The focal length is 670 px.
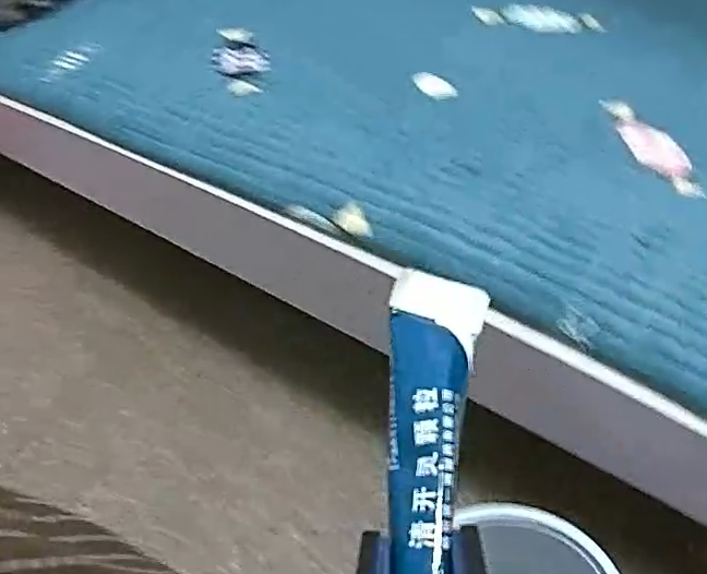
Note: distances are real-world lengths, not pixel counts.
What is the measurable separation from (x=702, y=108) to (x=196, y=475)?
2.714ft

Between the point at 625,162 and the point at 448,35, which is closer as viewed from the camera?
the point at 625,162

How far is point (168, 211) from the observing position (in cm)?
76.8

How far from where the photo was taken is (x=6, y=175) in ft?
4.46

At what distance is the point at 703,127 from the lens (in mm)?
701

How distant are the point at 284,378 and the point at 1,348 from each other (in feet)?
1.70

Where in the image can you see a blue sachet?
(424, 462)

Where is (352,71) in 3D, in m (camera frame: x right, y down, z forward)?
(-0.004, -0.258, 0.776)

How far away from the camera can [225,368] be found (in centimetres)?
101.6

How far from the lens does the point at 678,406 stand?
1.636 feet

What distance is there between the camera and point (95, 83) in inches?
31.39

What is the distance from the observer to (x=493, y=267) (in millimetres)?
563

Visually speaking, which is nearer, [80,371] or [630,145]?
[630,145]

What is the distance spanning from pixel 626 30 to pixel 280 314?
68.5cm

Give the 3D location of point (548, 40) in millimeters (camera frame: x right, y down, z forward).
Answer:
(248, -333, 825)

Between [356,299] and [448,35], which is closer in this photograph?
[356,299]

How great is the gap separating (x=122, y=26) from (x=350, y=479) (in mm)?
730

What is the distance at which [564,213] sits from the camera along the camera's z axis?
602 mm
